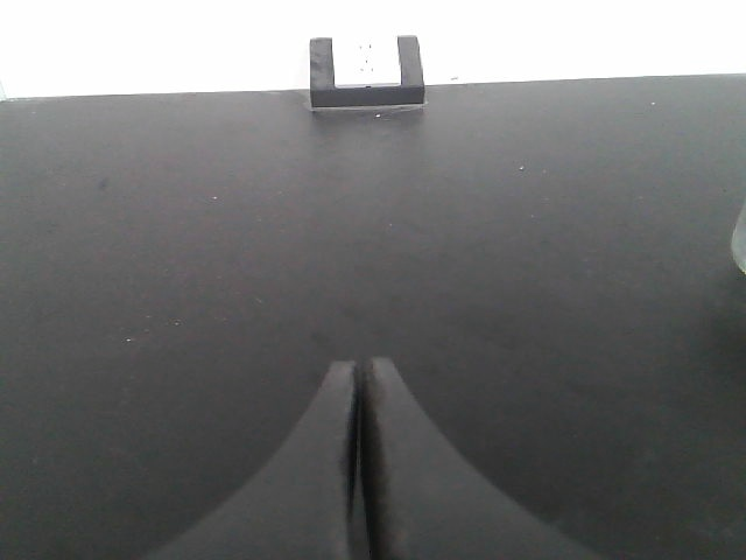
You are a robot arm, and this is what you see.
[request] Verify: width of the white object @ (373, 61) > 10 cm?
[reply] No
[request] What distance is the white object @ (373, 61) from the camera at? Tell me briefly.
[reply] The distance between the lens and the white object @ (373, 61) is 74.6 cm.
